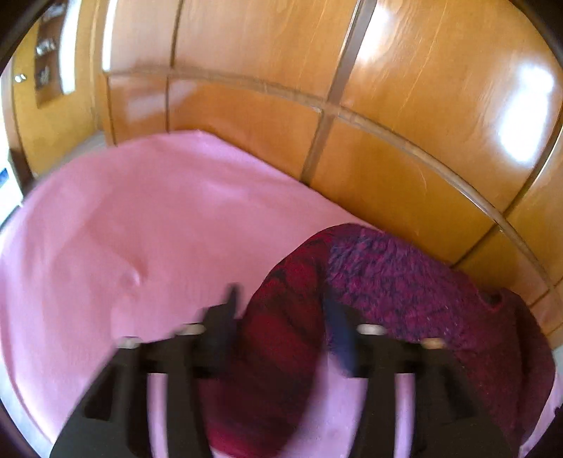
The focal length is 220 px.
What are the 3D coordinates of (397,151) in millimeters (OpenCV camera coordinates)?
(185, -130, 303)

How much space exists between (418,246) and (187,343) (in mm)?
459

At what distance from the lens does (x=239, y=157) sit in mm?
420

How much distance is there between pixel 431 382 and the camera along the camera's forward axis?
4.5cm

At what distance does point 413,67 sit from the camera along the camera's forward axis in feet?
0.645

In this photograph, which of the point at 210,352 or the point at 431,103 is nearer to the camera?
the point at 210,352

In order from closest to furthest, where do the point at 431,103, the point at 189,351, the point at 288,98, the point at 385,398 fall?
1. the point at 385,398
2. the point at 189,351
3. the point at 431,103
4. the point at 288,98

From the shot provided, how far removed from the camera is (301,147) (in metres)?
0.378

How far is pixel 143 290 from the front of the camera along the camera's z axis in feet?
0.718

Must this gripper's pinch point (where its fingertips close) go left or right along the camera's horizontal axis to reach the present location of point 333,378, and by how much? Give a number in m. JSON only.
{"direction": "right", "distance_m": 0.051}

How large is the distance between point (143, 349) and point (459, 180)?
0.429 metres

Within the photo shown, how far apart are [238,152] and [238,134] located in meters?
0.037

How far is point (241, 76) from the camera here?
1.047ft

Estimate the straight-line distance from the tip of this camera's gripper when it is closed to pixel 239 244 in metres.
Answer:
0.179

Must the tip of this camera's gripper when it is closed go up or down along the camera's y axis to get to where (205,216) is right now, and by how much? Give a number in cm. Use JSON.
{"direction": "up", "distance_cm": 5.7}

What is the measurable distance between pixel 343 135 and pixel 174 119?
0.418 metres

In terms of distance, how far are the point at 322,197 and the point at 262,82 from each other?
24.3 centimetres

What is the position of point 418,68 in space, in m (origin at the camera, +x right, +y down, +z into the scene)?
(0.188, -0.226, 0.194)

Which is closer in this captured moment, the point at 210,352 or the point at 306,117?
the point at 210,352

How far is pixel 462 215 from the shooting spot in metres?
0.306

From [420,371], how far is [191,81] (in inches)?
21.29

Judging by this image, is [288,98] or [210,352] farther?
[288,98]

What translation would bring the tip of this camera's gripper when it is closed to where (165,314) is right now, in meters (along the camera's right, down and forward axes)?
(-0.135, 0.060, 0.079)

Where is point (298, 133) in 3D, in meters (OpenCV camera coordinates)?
(0.026, -0.175, 0.362)

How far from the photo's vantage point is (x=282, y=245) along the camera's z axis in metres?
0.312

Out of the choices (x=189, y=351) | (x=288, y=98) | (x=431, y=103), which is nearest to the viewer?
(x=189, y=351)

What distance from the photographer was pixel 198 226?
0.301 m
